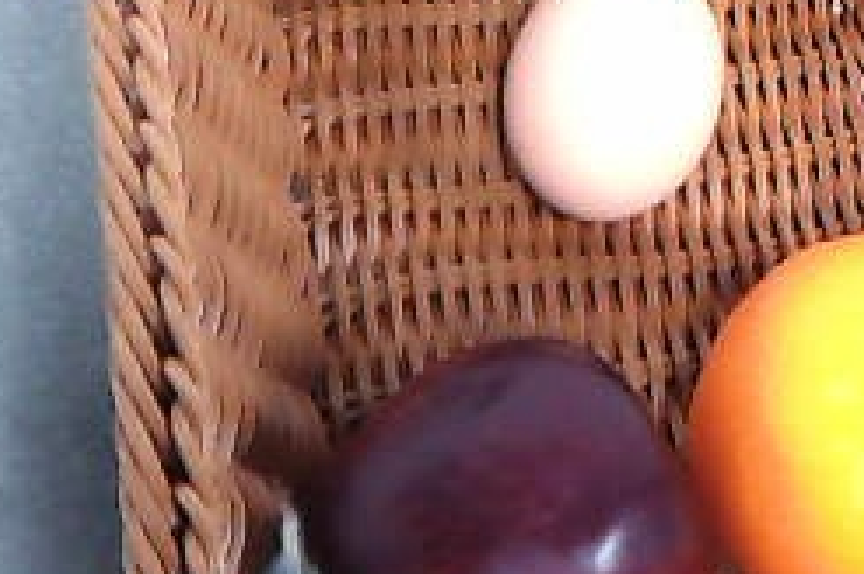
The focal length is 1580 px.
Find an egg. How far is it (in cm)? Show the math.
Pixel: (617, 50)
Edges: (505, 85), (722, 85)
Size in the image = 722 - 505 = 217 px
Physical size ≈ 4.3 cm
Distance = focal length * physical size / size in the image = 1580 * 4.3 / 217 = 31.3 cm
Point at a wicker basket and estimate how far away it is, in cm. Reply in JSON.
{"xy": [323, 225], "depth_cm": 31.9}
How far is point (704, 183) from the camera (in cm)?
34.4
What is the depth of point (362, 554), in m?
0.240
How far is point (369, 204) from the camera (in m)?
0.323
